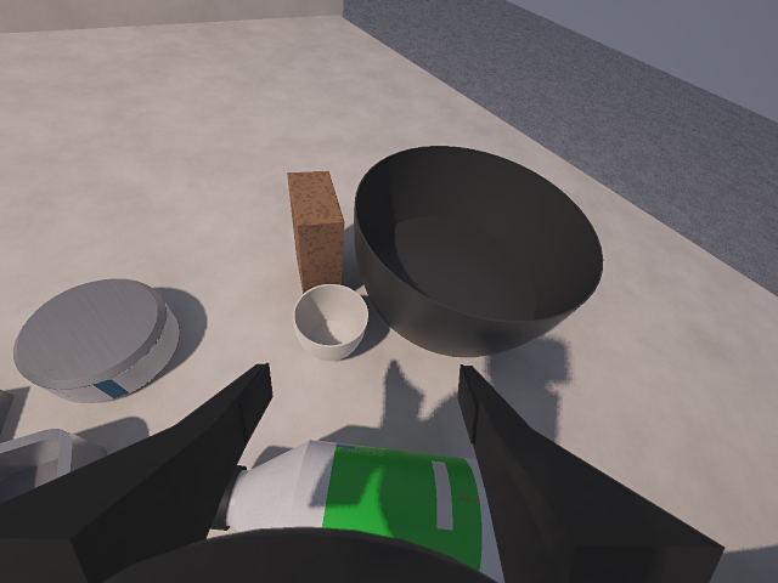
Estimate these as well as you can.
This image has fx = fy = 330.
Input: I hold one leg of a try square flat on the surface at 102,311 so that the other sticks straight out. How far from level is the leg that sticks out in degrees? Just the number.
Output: 90
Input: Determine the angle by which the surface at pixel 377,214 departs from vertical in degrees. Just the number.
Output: 14
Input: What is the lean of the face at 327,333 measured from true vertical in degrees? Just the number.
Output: 90
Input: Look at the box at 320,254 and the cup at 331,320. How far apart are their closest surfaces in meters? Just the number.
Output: 0.012
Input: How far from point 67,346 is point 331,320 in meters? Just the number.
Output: 0.172
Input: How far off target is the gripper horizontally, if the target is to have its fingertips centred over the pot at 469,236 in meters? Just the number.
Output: 0.186
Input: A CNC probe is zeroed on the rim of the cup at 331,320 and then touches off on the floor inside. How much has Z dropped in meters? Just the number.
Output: 0.040
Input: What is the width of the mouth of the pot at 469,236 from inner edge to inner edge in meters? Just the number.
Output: 0.201
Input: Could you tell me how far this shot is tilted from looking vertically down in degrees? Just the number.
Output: 37
